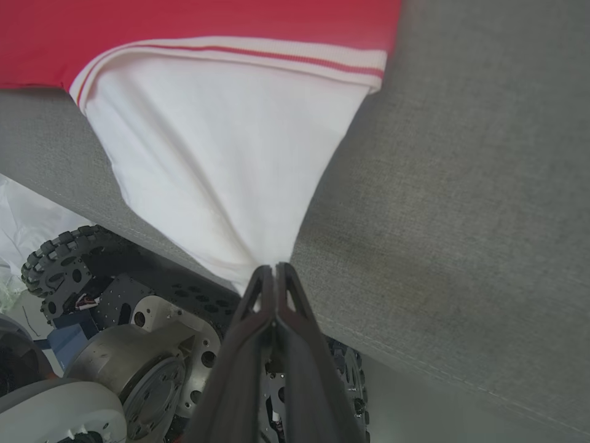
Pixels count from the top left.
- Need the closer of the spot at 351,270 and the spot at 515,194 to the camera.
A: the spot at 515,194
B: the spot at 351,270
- A
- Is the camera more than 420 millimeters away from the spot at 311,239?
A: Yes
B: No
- B
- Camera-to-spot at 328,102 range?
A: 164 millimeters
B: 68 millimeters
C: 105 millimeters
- A
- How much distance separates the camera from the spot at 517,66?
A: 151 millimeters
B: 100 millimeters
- A
